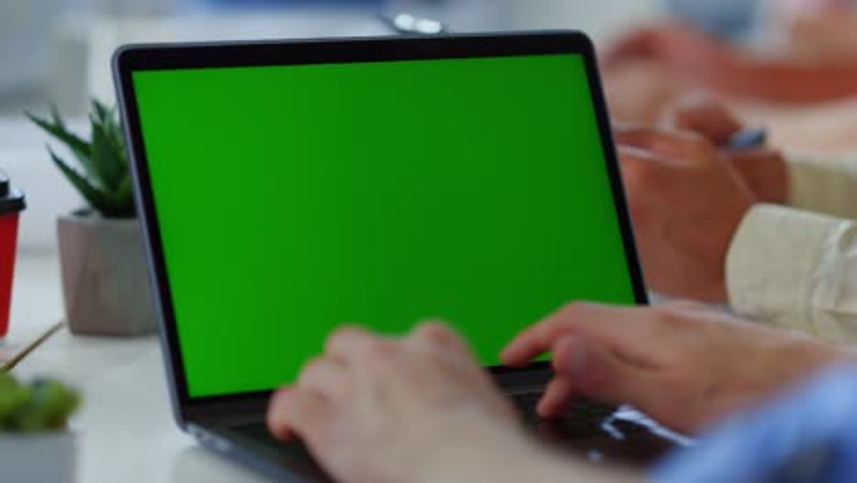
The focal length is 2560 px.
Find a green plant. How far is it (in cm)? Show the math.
Position in the image: (96, 160)
Opposite edges: (55, 108), (127, 216)
Span in pixels = √((127 − 55)² + (216 − 108)²) = 130 px
Physical span ≈ 8.5 cm
Depth = focal length × physical span / span in pixels = 2560 × 8.5 / 130 = 167.4 cm
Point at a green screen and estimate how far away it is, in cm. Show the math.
Position in the image: (372, 205)
Opposite edges: (160, 224), (607, 183)
Span in pixels = √((607 − 160)² + (224 − 183)²) = 449 px
Physical span ≈ 26.1 cm
Depth = focal length × physical span / span in pixels = 2560 × 26.1 / 449 = 148.8 cm
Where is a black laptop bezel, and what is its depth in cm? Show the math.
Position in the image: (326, 57)
Opposite edges: (136, 189), (597, 75)
Span in pixels = √((597 − 136)² + (189 − 75)²) = 475 px
Physical span ≈ 27.6 cm
Depth = focal length × physical span / span in pixels = 2560 × 27.6 / 475 = 148.7 cm
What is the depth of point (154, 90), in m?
1.444
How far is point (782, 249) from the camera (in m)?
1.734
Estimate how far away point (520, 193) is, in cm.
153.0
